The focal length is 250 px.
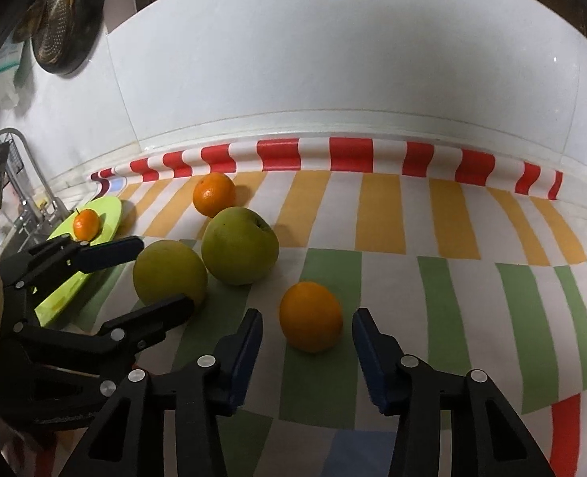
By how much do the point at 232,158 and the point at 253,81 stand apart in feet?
0.294

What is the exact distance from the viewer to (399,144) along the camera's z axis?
0.680 ft

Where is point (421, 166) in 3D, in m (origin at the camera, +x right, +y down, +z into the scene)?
(0.128, -0.074, 0.216)

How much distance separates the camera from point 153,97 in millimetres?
242

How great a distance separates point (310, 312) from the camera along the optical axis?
0.365 ft

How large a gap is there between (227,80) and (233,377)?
0.268m

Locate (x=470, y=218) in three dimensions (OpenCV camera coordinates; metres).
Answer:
(0.155, -0.019, 0.175)

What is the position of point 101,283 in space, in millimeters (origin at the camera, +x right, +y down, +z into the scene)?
(-188, 41, 181)

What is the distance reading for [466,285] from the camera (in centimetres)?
13.3

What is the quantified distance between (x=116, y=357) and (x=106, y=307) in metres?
0.123

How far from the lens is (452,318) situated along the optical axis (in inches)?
4.72

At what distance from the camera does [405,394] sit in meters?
0.059

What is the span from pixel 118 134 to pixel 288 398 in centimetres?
41.1

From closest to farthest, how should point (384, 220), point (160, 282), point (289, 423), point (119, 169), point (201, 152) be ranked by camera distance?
point (289, 423), point (160, 282), point (384, 220), point (201, 152), point (119, 169)

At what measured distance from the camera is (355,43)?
16.9cm

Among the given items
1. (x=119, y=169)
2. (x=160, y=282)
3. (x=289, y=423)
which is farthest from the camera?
(x=119, y=169)

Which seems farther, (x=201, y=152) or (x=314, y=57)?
(x=201, y=152)

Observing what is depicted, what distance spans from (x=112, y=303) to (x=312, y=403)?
0.588 ft

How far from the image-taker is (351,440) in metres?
0.085

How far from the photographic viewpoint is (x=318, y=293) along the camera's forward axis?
118mm

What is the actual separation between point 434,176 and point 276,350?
0.731 feet

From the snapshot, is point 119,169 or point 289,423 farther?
point 119,169

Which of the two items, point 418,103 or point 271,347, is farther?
point 418,103
